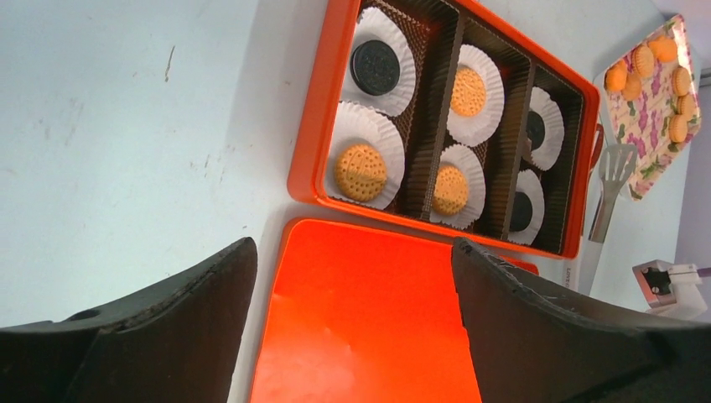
Prompt: Say the depth of the point at x=265, y=255.
Response: 28.0 centimetres.

Prompt: As seen in the photo, which lies farther from the camera: the point at x=97, y=47 or the point at x=548, y=224?
Response: The point at x=548, y=224.

Prompt: Guess how far the point at x=347, y=45 is from the lens.
Response: 25.2 centimetres.

Prompt: In this picture, how far from the camera is the point at x=215, y=350?
Response: 10.5 centimetres.

Prompt: Please tell me the depth of the point at x=243, y=86 as seen from the camera.
Response: 26.7 centimetres.

Prompt: the depth at the point at x=267, y=337?
Response: 28.1 centimetres.

